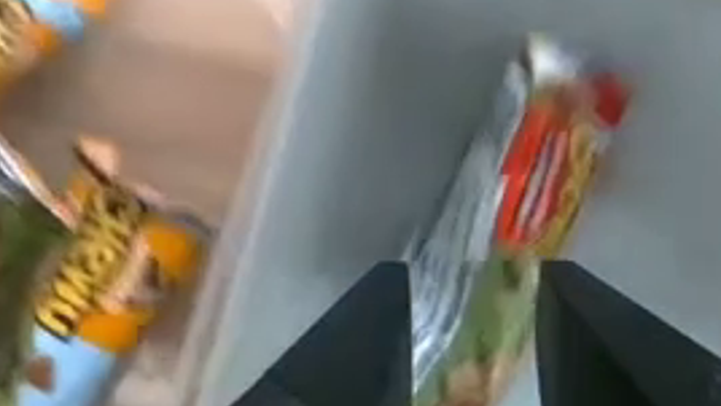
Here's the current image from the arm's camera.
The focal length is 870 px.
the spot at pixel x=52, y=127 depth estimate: 0.21 m.
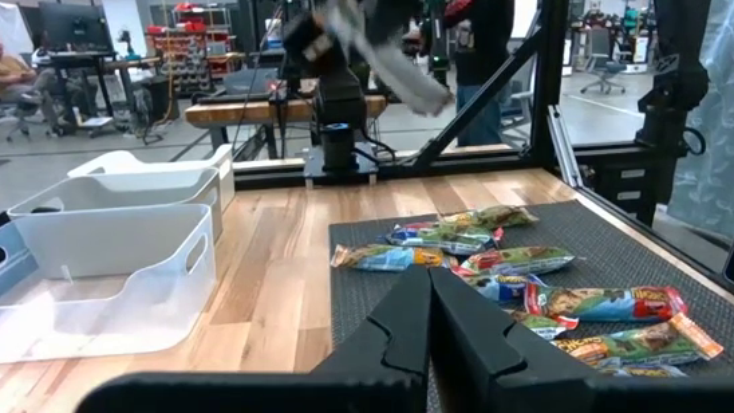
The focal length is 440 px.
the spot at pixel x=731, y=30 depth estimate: 2.07 m.
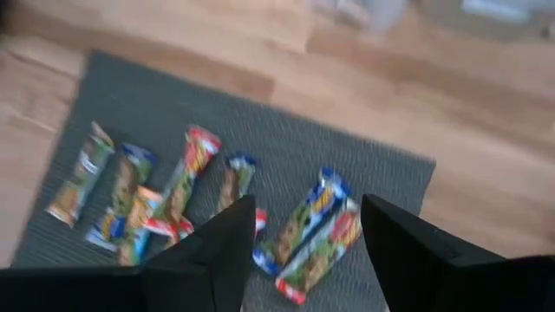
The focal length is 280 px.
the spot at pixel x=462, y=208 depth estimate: 0.32 m.
